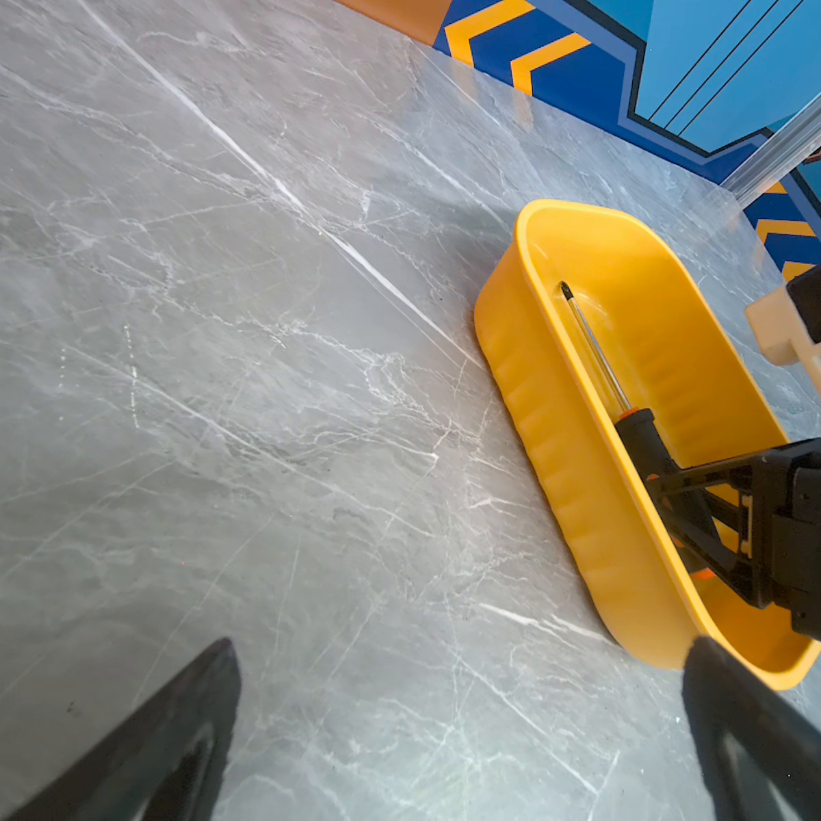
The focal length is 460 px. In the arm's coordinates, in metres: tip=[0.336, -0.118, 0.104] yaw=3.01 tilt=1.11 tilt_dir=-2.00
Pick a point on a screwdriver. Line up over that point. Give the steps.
Screwdriver: at (639, 434)
Where the gripper would land: (333, 691)
Error right in the picture ≈ 0.165 m
Error up in the picture ≈ 0.129 m
Picture right, in the arm's axes = (cos(yaw), sin(yaw)) = (cos(3.01), sin(3.01)) = (-0.991, 0.131)
Picture up, in the arm's axes = (-sin(yaw), cos(yaw)) = (-0.131, -0.991)
Move = error right × picture right + error up × picture up = 0.165 × (-0.991, 0.131) + 0.129 × (-0.131, -0.991) = (-0.180, -0.106) m
Goal = tip + move = (0.336, -0.118) + (-0.180, -0.106) = (0.156, -0.224) m
Distance to move = √((-0.180)² + (-0.106)²) = 0.209 m
Lined up before moving (within 0.02 m)? 0.209 ≥ 0.02, so no
